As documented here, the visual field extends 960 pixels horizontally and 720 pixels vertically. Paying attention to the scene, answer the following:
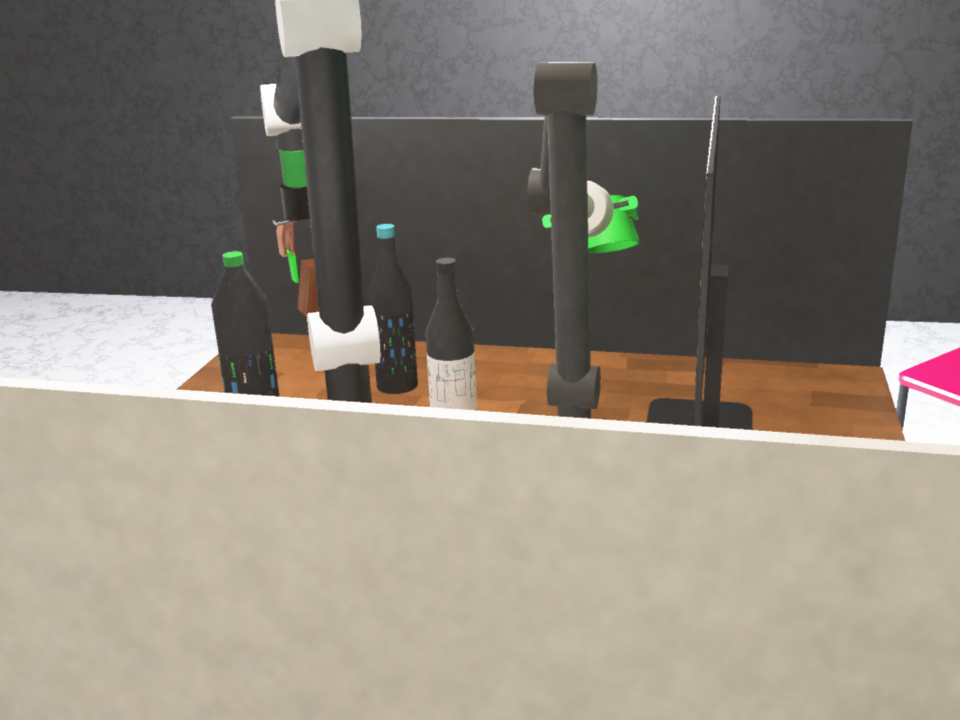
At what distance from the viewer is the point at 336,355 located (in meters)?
1.529

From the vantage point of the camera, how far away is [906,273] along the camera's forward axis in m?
4.431

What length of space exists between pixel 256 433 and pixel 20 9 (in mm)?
4496

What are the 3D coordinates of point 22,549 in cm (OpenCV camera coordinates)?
(-54.5, 22.6, 120.5)

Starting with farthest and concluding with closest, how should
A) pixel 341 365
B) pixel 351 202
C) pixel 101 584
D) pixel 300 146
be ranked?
1. pixel 300 146
2. pixel 341 365
3. pixel 351 202
4. pixel 101 584

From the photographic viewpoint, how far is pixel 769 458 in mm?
936

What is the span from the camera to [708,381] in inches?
61.72

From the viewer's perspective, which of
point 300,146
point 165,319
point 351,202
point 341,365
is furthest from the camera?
point 165,319

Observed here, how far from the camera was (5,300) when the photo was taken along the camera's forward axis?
17.223ft

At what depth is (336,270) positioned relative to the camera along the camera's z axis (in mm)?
1468

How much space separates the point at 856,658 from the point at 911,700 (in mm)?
71

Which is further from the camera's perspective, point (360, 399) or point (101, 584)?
point (360, 399)

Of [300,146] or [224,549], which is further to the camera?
[300,146]

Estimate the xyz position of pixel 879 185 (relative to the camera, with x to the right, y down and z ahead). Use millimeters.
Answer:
(715, -313, 1811)

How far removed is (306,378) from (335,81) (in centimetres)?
71.1

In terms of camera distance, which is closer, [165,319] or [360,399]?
[360,399]

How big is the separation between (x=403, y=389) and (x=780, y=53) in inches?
119.27

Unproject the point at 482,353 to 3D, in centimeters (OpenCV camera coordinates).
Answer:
(0.5, -1.3, 197.9)

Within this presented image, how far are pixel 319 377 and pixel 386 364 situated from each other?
0.561 feet

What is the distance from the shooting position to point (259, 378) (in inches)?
64.21

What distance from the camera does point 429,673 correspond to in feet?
3.725

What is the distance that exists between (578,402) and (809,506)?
0.530 meters

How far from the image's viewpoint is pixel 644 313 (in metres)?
2.008
